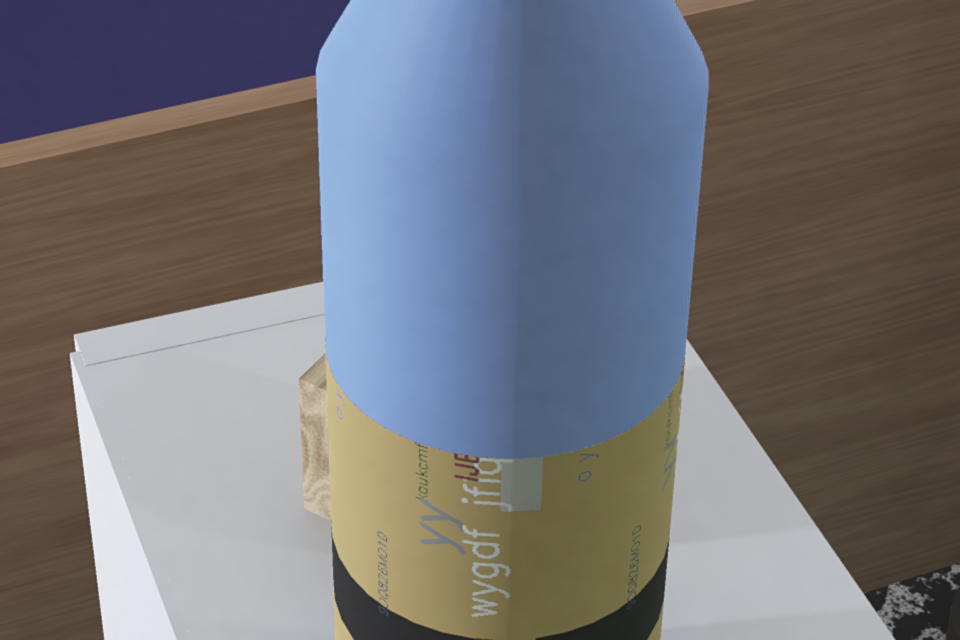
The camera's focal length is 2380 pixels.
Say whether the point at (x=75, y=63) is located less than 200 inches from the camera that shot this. Yes.
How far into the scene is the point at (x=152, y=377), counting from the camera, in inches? 31.8 inches.
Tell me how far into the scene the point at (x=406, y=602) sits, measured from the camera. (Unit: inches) 23.1 inches.
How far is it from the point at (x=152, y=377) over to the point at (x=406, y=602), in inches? 9.7 inches.
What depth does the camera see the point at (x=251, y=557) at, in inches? 29.2 inches.
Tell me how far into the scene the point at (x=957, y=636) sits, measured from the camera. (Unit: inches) 49.7 inches.
